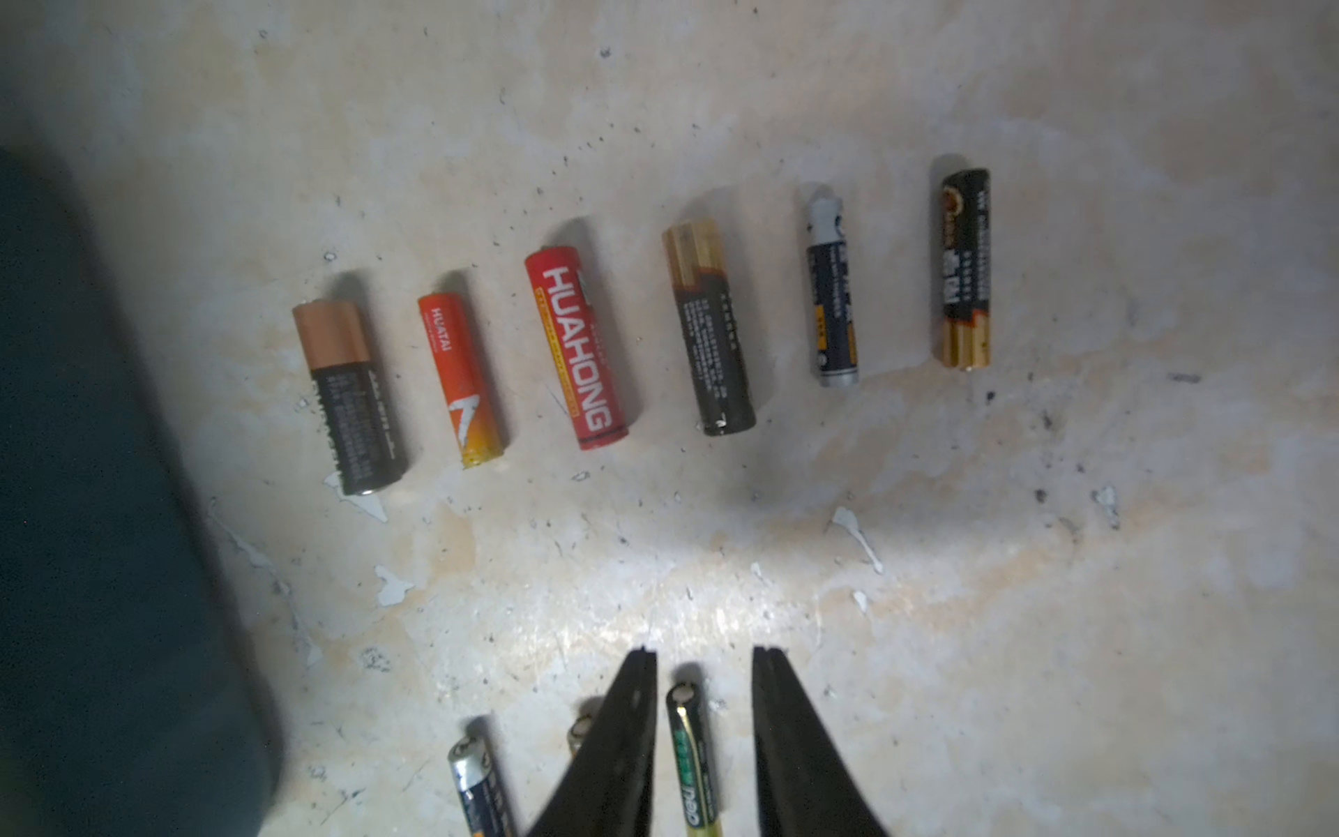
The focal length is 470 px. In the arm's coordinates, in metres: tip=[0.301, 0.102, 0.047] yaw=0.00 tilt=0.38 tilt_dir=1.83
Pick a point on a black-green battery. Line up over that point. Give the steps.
Black-green battery: pixel (685, 695)
Going straight down, the gripper lands at: (713, 590)
Gap right in the picture: about -0.007 m
Gap up in the picture: about -0.027 m
Picture right, in the arm's axes = (cos(yaw), sin(yaw)) = (cos(0.00), sin(0.00)) = (1.000, 0.000)
Picture up, in the arm's axes = (-sin(yaw), cos(yaw)) = (0.000, 1.000)
Move = gap right * picture right + gap up * picture up = -0.007 * (1.000, 0.000) + (-0.027) * (0.000, 1.000) = (-0.007, -0.027) m
Goal = tip + move = (0.301, 0.102) + (-0.007, -0.027) = (0.294, 0.075) m
Distance to move = sqrt((-0.007)^2 + (-0.027)^2) = 0.028 m
Already lined up (within 0.02 m)? 0.028 >= 0.02, so no
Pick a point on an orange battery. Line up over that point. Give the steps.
Orange battery: pixel (443, 306)
Going straight down, the gripper lands at: (713, 590)
Gap right in the picture: about -0.070 m
Gap up in the picture: about 0.073 m
Picture right, in the arm's axes = (cos(yaw), sin(yaw)) = (cos(0.00), sin(0.00)) = (1.000, 0.000)
Picture up, in the arm's axes = (-sin(yaw), cos(yaw)) = (0.000, 1.000)
Move = gap right * picture right + gap up * picture up = -0.070 * (1.000, 0.000) + 0.073 * (0.000, 1.000) = (-0.070, 0.073) m
Goal = tip + move = (0.301, 0.102) + (-0.070, 0.073) = (0.231, 0.175) m
Distance to move = sqrt((-0.070)^2 + 0.073^2) = 0.101 m
Already lined up (within 0.02 m)? 0.101 >= 0.02, so no
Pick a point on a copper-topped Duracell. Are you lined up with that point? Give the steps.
Copper-topped Duracell: pixel (332, 335)
Going straight down, the gripper lands at: (713, 590)
Gap right in the picture: about -0.099 m
Gap up in the picture: about 0.066 m
Picture right, in the arm's axes = (cos(yaw), sin(yaw)) = (cos(0.00), sin(0.00)) = (1.000, 0.000)
Picture up, in the arm's axes = (-sin(yaw), cos(yaw)) = (0.000, 1.000)
Move = gap right * picture right + gap up * picture up = -0.099 * (1.000, 0.000) + 0.066 * (0.000, 1.000) = (-0.099, 0.066) m
Goal = tip + move = (0.301, 0.102) + (-0.099, 0.066) = (0.202, 0.168) m
Distance to move = sqrt((-0.099)^2 + 0.066^2) = 0.119 m
Lined up (within 0.02 m)? 0.119 >= 0.02, so no
